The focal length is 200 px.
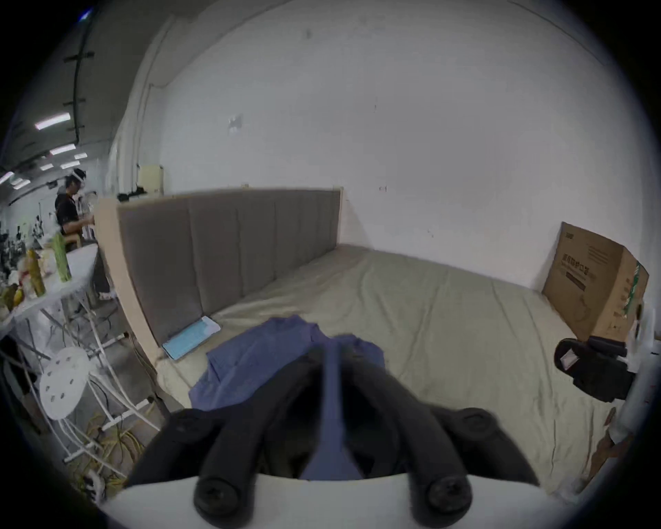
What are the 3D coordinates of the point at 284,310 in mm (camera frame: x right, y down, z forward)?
(-140, 135, 572)

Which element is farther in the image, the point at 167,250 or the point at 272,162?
the point at 272,162

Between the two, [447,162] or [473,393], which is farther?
[447,162]

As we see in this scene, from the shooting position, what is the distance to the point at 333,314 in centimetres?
57.1

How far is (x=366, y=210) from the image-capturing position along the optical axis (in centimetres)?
119.6

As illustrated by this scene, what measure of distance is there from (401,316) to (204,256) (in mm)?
598

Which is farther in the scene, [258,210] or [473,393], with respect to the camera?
[258,210]

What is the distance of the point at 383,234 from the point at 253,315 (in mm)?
933

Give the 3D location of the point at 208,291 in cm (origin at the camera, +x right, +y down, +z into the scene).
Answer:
(-34.1, 7.4, 47.7)

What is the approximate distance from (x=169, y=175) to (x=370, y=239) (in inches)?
126.01

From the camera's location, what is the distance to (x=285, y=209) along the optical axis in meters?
0.707

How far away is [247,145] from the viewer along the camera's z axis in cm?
140.8

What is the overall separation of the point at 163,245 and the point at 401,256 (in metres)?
1.136

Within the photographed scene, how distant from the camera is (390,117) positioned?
926mm

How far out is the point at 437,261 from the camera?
3.598ft

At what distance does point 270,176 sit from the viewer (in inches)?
55.79

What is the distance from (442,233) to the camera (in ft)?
3.389

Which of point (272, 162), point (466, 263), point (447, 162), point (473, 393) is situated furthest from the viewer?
point (272, 162)

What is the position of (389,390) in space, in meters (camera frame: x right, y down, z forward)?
(0.023, 0.048, 0.064)

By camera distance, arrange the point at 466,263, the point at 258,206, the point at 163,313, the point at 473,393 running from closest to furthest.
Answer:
the point at 473,393 < the point at 163,313 < the point at 258,206 < the point at 466,263

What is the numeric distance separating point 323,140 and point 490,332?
4.537 feet

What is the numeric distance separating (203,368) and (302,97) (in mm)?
1639

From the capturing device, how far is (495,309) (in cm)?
61.4
